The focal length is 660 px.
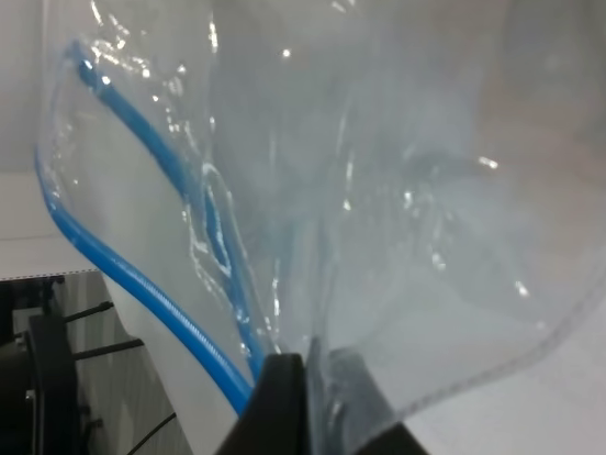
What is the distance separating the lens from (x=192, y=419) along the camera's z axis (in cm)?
38.9

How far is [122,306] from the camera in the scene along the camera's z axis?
0.527 meters

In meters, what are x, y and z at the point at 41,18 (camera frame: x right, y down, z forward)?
(-0.327, -0.261, 0.830)

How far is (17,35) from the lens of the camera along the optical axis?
0.832 metres

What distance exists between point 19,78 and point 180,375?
2.062 feet

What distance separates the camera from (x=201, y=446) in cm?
37.9

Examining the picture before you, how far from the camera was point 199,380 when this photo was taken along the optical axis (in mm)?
375

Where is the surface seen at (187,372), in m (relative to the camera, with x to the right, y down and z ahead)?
(-0.069, 0.086, 0.394)

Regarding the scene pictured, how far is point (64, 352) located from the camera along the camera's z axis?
57.8cm

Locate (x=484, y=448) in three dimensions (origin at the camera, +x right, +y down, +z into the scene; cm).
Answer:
(5.0, 6.1, 18.4)

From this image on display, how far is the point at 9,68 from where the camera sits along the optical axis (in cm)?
86.2

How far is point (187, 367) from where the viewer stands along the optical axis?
1.292ft

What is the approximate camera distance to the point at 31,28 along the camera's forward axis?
83.0 cm
